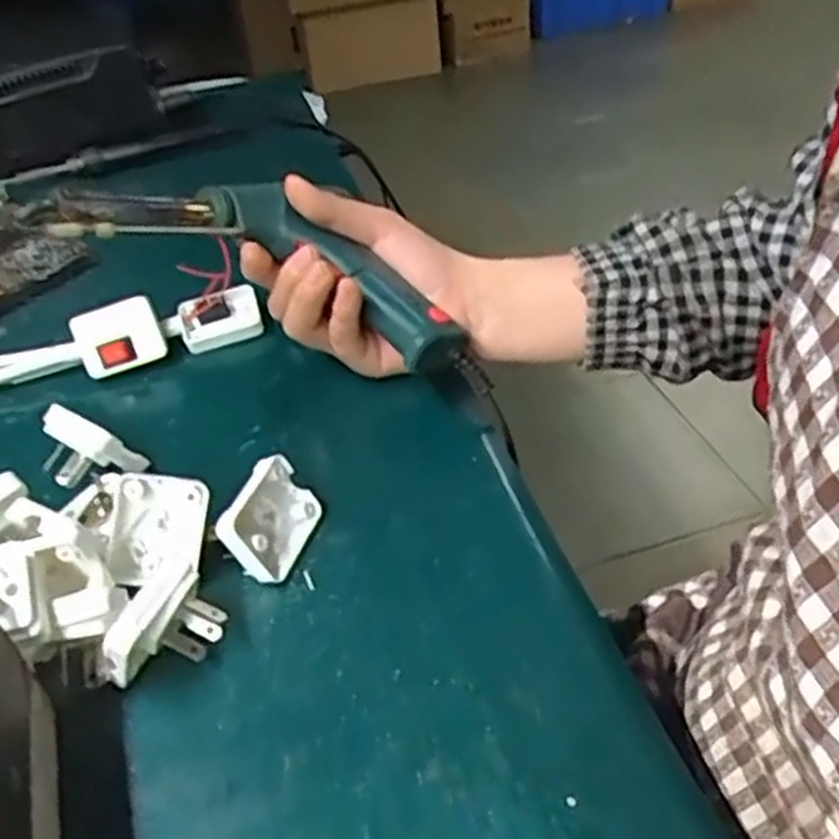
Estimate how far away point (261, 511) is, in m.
0.392
